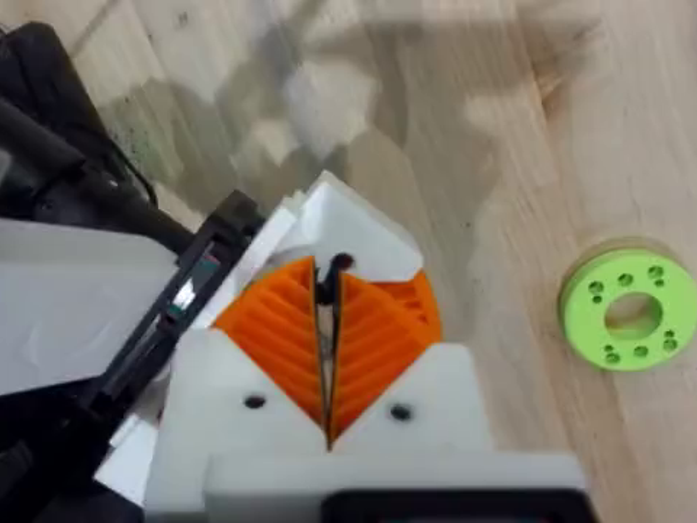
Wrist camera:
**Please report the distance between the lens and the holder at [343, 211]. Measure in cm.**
20 centimetres.

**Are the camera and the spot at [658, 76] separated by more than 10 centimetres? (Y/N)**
Y.

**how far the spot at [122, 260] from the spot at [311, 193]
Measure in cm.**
7 centimetres.

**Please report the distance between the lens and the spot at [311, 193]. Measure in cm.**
20 centimetres.

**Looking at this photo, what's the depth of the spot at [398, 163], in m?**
0.37 metres.

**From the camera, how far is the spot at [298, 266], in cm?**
19 centimetres.

